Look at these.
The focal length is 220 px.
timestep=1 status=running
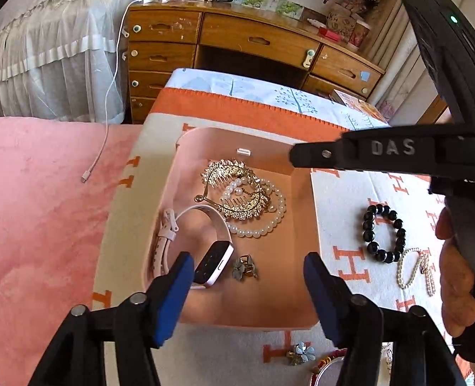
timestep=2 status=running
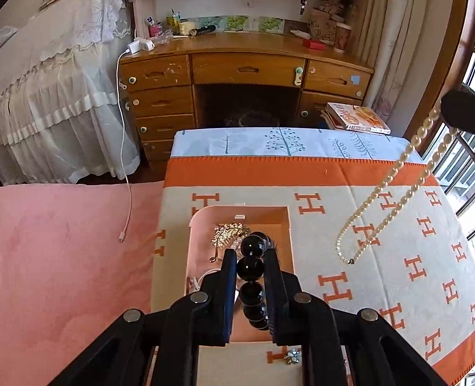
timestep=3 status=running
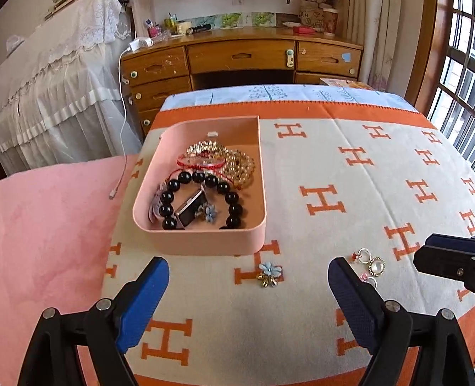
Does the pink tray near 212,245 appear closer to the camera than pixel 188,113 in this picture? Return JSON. {"estimate": true}
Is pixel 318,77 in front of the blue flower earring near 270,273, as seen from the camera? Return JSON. {"estimate": false}
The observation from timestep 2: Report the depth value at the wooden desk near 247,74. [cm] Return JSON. {"estimate_cm": 85.6}
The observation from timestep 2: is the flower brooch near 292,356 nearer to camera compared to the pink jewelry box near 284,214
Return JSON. {"estimate": true}
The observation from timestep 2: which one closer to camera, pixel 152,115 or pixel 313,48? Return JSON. {"estimate": "pixel 313,48"}
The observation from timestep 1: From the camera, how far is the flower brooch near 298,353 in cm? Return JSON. {"estimate_cm": 13.7}
